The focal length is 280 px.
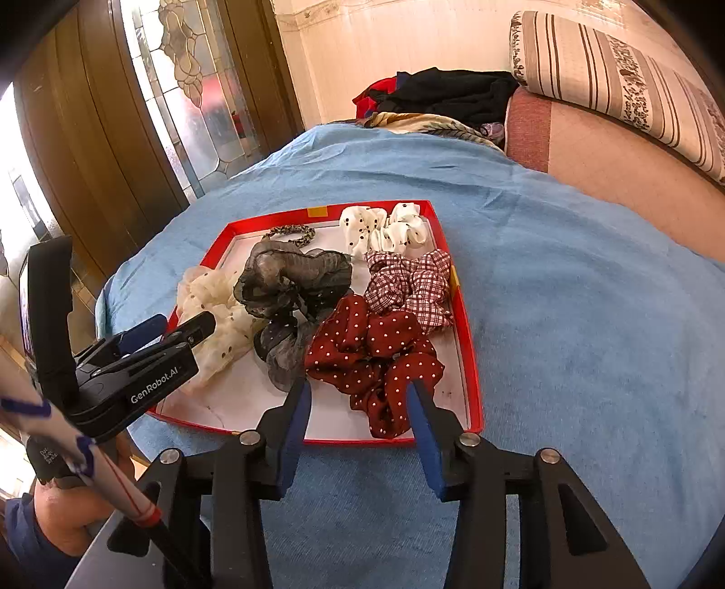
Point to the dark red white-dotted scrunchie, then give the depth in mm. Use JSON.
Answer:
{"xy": [376, 349], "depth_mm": 161}

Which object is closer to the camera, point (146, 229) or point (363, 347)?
point (363, 347)

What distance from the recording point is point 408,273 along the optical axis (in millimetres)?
220

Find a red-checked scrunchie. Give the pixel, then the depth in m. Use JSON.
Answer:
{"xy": [408, 286], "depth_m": 0.213}

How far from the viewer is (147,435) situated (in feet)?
0.607

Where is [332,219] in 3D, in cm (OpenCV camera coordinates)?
(-3.0, -11.4, 32.4)

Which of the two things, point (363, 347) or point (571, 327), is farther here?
point (571, 327)

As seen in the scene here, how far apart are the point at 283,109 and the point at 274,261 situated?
1102 millimetres

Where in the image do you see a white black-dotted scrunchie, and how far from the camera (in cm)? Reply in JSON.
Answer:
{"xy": [385, 227], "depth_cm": 27.4}

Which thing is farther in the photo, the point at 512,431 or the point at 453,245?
the point at 453,245

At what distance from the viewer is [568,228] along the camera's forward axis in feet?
0.909

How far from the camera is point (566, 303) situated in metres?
0.212

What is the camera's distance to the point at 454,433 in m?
0.080

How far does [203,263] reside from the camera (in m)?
0.286

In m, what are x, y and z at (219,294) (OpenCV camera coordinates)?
(-0.125, -0.017, 0.230)

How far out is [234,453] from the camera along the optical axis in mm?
68

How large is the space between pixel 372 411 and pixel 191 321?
5.48 inches

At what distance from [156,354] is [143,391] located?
0.028 m

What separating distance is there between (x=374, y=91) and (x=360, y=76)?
0.191 metres

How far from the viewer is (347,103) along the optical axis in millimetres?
885
